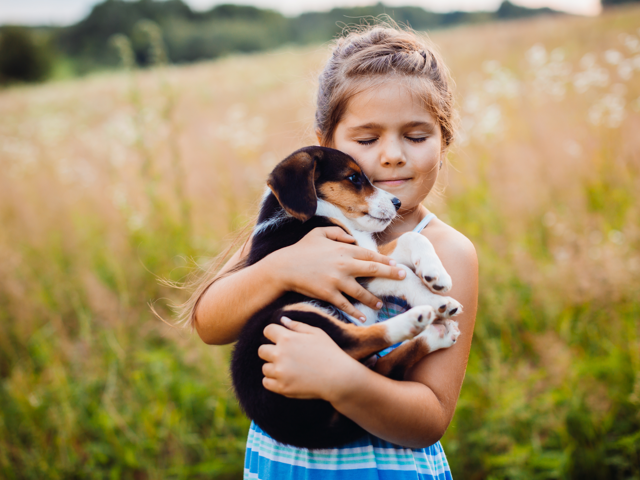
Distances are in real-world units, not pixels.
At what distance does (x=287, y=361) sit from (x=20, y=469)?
2.95m

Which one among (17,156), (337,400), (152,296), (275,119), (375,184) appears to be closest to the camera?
(337,400)

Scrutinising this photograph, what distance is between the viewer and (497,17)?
1772cm

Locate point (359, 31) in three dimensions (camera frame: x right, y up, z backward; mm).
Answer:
(226, 1171, -2253)

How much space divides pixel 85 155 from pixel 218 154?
9.88ft

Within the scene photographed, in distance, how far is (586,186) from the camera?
4496mm

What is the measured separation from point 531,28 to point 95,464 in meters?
15.2

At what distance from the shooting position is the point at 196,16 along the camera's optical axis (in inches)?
1866

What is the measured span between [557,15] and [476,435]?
1799 cm

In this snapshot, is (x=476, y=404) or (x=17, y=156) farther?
(x=17, y=156)

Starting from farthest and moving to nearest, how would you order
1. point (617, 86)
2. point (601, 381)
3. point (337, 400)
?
1. point (617, 86)
2. point (601, 381)
3. point (337, 400)

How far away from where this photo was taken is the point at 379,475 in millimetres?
1497

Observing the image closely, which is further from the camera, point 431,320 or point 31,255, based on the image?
point 31,255

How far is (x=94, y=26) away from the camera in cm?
4341

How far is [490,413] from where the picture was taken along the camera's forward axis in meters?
2.65

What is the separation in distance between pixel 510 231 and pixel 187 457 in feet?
11.6

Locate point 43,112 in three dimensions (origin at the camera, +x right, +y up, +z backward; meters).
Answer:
(-8.77, 4.05, -13.17)

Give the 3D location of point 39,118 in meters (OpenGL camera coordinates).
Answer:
(-8.07, 3.50, -11.92)

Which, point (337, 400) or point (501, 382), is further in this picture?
point (501, 382)

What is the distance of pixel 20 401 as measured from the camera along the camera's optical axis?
3.35m

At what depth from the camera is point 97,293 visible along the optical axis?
377 cm

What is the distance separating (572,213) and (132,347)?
4.61 meters

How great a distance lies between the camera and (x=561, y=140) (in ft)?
16.8
